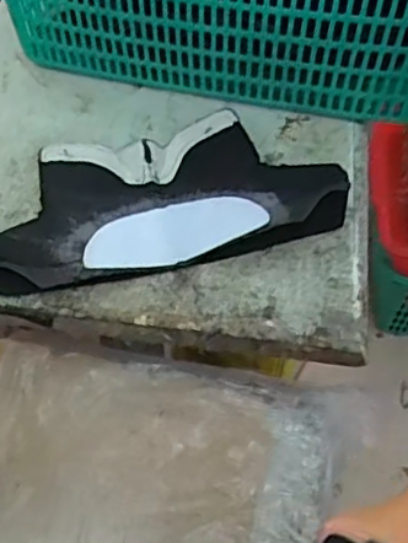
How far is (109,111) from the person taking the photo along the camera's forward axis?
875mm

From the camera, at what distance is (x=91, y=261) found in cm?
71.5

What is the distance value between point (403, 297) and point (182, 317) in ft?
2.538

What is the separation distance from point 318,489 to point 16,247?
380 millimetres

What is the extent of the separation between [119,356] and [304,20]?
394 mm

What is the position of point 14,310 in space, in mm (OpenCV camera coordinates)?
(-194, 39, 701)

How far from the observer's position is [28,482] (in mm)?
630

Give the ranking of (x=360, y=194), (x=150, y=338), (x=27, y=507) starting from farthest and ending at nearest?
(x=360, y=194)
(x=150, y=338)
(x=27, y=507)

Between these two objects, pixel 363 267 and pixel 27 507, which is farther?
pixel 363 267

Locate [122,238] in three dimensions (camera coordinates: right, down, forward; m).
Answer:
(-0.086, -0.034, 0.728)

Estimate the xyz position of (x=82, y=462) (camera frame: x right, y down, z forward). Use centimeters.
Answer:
(-11.5, 18.2, 65.7)

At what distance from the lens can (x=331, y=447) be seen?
70.7 centimetres

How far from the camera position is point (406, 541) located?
1.337ft

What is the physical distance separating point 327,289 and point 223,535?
0.843 ft

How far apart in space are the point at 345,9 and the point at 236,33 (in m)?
0.113

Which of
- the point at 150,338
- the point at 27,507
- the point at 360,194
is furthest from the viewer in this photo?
the point at 360,194

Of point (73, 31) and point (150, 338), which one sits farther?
point (73, 31)

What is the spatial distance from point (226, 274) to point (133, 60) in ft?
0.969

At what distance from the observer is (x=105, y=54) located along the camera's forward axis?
33.08 inches

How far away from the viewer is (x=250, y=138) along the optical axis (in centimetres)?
82.3

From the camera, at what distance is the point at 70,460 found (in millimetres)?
656

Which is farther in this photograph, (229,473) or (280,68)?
(280,68)

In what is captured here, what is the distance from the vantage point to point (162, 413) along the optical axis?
2.316ft
